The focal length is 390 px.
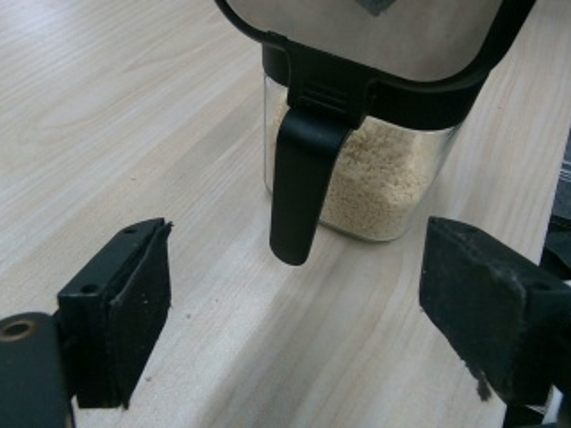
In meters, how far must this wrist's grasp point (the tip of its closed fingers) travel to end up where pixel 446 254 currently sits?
0.041

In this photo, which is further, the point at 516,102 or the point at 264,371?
the point at 516,102

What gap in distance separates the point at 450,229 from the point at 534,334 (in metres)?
0.029

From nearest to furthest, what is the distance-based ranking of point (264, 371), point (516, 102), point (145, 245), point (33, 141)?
point (145, 245) < point (264, 371) < point (33, 141) < point (516, 102)

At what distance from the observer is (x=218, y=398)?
13.4 centimetres

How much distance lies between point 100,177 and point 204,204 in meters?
0.057

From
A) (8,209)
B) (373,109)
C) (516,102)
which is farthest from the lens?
(516,102)

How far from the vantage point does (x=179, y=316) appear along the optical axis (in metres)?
0.151

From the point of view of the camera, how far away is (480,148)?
22.0 cm

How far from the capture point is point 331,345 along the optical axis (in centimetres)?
14.8

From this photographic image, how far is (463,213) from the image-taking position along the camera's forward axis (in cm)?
19.1

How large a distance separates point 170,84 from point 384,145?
163 millimetres

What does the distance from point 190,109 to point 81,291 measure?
0.183m

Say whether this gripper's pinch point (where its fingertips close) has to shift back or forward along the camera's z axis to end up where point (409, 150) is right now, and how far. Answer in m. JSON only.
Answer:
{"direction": "forward", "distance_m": 0.024}

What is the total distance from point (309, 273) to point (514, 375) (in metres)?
0.100

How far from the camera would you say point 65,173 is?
19.3cm

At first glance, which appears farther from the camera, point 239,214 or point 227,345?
point 239,214

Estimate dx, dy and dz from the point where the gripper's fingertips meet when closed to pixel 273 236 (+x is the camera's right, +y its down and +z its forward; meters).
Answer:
(-0.008, 0.001, 0.027)

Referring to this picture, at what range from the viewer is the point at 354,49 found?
0.302 ft

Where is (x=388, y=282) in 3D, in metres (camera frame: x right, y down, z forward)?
(0.043, 0.029, 0.166)

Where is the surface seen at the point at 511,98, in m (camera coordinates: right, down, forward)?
(0.142, -0.073, 0.250)

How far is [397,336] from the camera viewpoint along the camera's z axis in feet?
0.498

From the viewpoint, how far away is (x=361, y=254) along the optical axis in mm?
174

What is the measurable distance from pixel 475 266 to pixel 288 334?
86mm

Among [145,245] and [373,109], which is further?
[373,109]

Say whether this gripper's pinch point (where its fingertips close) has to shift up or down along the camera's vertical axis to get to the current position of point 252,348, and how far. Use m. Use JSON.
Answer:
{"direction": "down", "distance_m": 0.043}

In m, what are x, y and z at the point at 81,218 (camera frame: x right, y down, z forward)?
(-0.096, 0.002, 0.177)
